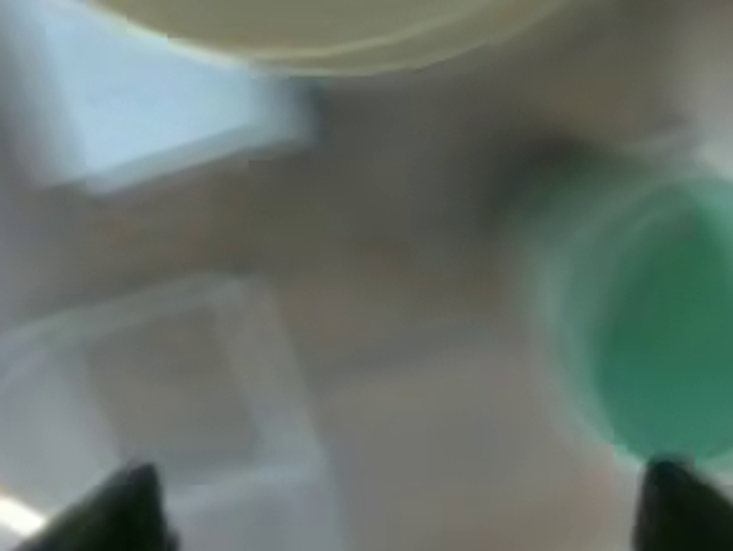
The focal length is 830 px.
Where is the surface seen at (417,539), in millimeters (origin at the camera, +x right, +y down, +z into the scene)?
(20, 101, 323)

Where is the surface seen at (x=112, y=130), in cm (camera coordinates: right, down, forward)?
(-8.1, -4.6, 26.5)

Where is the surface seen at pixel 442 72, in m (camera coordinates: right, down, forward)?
(0.025, -0.067, 0.268)

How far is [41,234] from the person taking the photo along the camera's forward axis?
0.27 metres

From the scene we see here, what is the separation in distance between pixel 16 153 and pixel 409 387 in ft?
0.51

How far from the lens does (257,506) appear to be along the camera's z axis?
31.2cm

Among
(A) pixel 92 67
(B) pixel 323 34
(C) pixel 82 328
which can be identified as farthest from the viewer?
(C) pixel 82 328

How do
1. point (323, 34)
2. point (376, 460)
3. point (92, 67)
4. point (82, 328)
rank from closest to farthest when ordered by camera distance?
point (323, 34), point (92, 67), point (82, 328), point (376, 460)

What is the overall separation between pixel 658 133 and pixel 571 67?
0.131ft

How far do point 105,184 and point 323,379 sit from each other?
0.10 meters

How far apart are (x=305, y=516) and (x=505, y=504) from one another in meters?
0.08

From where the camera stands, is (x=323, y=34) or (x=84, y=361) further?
(x=84, y=361)

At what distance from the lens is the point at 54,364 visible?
28.8 cm

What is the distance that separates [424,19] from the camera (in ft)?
0.66

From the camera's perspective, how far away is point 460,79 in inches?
10.61

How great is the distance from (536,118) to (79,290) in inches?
6.46

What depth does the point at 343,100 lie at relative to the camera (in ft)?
0.88

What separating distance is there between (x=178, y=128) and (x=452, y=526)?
18.1 cm

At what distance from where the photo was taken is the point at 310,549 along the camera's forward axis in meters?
0.32

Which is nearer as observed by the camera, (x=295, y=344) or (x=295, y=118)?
(x=295, y=118)

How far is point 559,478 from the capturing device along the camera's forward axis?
1.053ft

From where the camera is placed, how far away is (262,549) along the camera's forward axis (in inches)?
12.53

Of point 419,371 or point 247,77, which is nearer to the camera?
point 247,77
